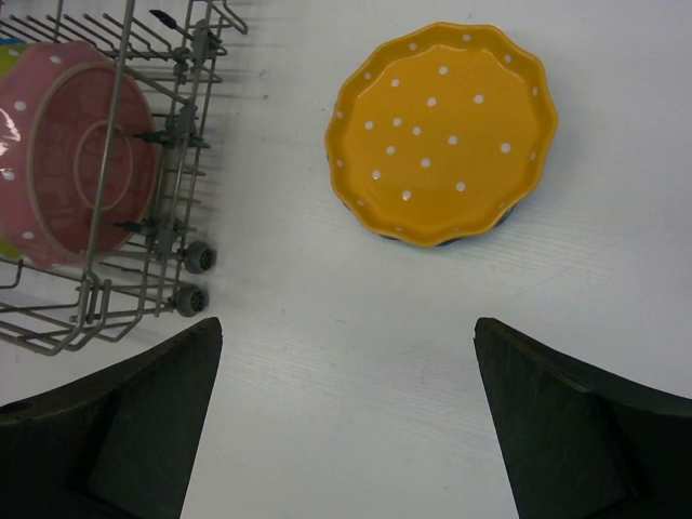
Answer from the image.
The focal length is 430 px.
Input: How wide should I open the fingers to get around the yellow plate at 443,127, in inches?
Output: Probably around 7.4 inches.
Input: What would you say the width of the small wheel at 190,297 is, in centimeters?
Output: Around 3.7 centimeters across.
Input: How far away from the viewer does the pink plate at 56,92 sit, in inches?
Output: It's roughly 12.0 inches from the lens.
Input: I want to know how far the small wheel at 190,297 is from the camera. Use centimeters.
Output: Depth: 44.2 centimeters.
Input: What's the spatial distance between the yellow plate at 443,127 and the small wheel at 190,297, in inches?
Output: About 11.9 inches.
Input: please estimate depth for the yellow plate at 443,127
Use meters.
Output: Around 0.367 meters.
